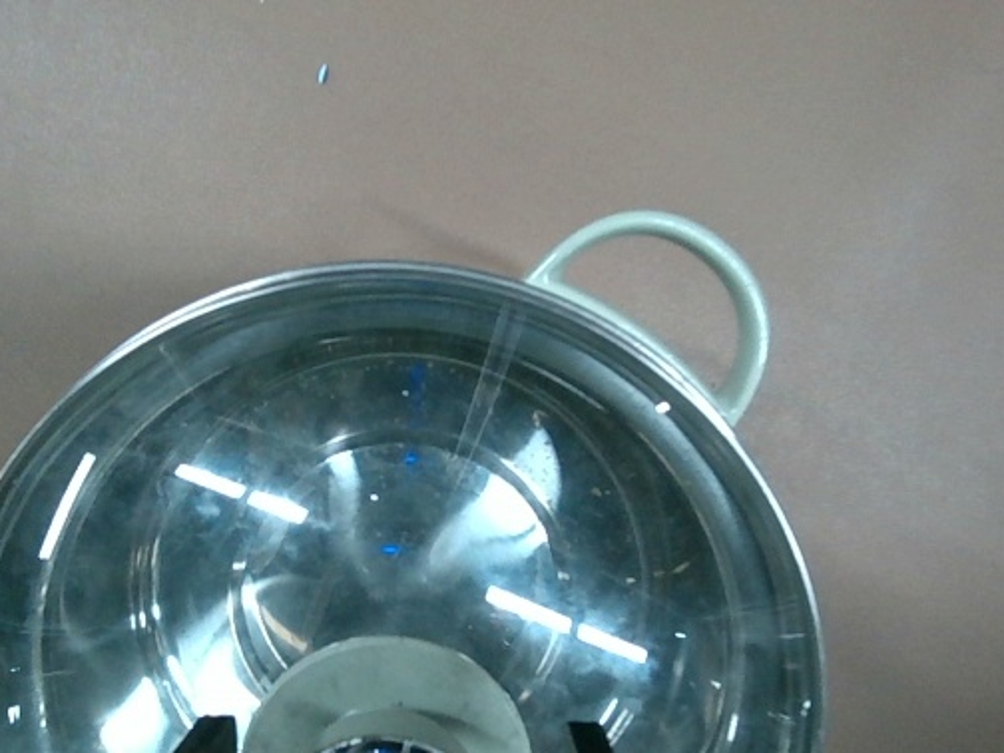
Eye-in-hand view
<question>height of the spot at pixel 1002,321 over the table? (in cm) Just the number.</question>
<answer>0.0</answer>
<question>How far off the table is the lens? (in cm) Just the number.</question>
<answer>33.4</answer>
